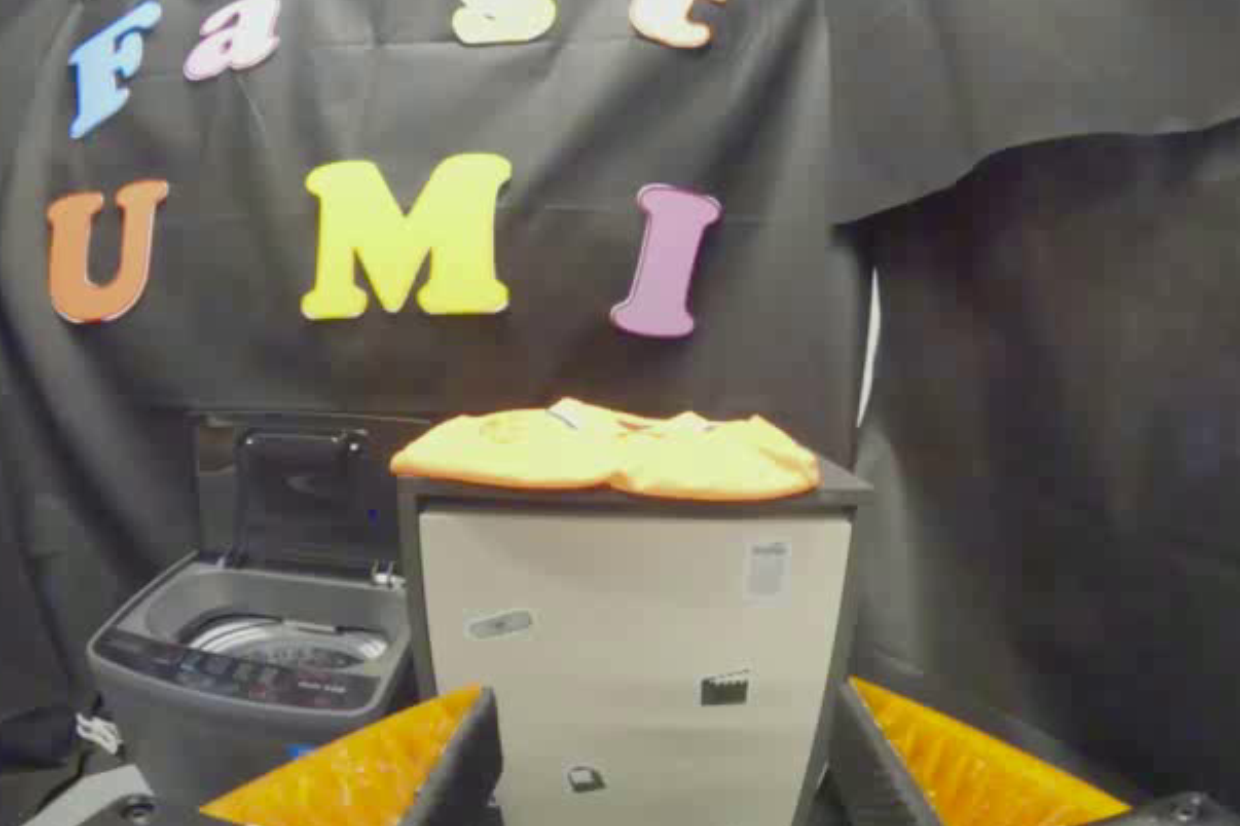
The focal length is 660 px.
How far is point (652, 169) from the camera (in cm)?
104.5
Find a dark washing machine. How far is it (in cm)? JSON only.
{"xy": [290, 646], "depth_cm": 69.8}
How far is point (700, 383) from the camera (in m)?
1.168
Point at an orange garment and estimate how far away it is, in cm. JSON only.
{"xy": [564, 444], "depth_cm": 56.4}
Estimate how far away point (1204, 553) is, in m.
0.466
